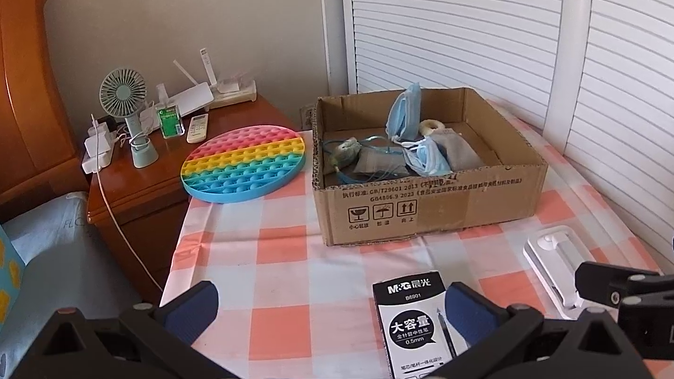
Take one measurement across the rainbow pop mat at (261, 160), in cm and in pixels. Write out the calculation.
Actual size ≈ 19.4 cm
Edges: (181, 179), (305, 150)
Apparent size = √((305 − 181)² + (179 − 150)²) = 127 px
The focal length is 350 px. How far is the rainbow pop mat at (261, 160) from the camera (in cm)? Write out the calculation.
Distance from the camera = focal length × actual size / apparent size = 350 × 19.4 / 127 = 53.5 cm
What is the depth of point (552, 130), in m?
0.501
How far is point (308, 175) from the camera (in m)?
0.489
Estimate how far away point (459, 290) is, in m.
0.118
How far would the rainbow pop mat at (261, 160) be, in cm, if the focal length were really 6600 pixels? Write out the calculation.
Distance from the camera = focal length × actual size / apparent size = 6600 × 19.4 / 127 = 1008.2 cm
